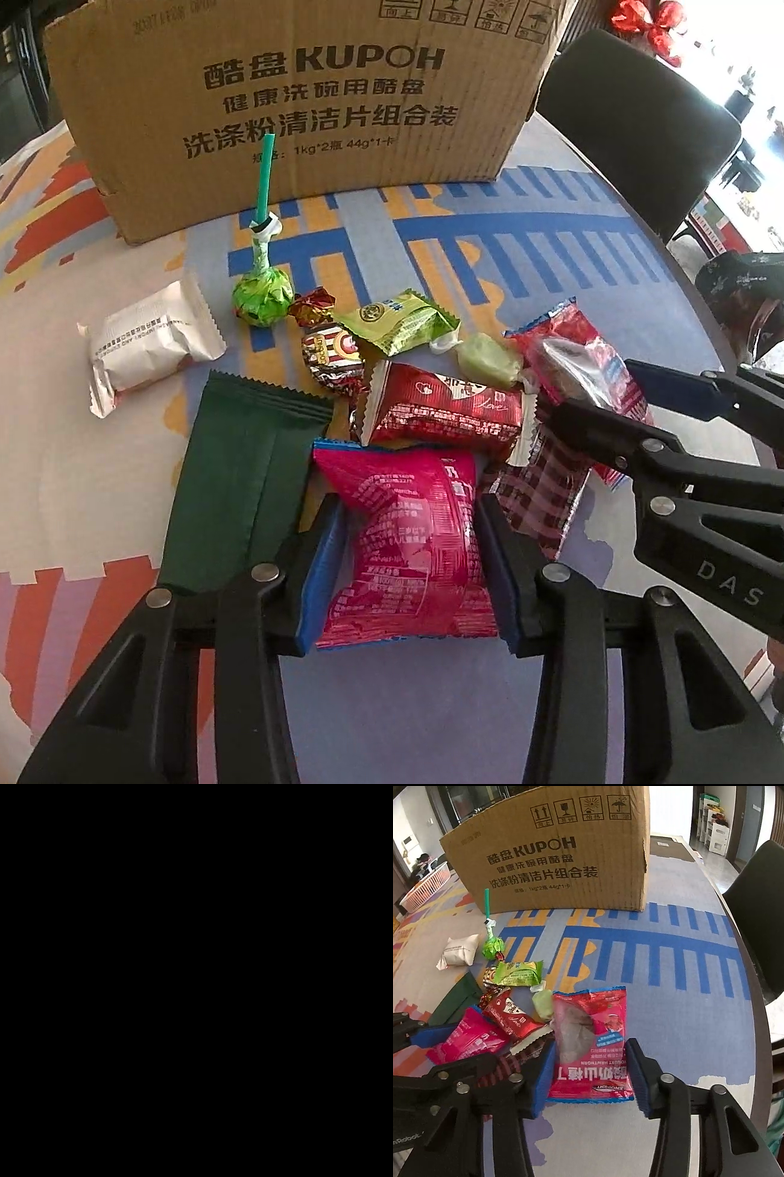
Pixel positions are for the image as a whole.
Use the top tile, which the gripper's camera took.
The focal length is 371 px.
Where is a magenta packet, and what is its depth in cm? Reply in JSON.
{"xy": [409, 544], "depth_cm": 9.1}
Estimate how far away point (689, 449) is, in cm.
15.9
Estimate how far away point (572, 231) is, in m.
0.20
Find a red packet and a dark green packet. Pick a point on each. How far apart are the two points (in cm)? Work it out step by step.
Red packet: at (445, 411), depth ≈ 12.4 cm
Dark green packet: at (239, 471), depth ≈ 11.8 cm
Offset across the image ≈ 7.4 cm
Depth offset = 12.4 − 11.8 = 0.6 cm
Straight-line distance = √(offset across the image² + depth offset²) = √(7.4² + 0.6²) = 7.4 cm
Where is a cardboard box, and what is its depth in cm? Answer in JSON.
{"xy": [294, 103], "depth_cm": 11.5}
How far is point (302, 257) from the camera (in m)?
0.16
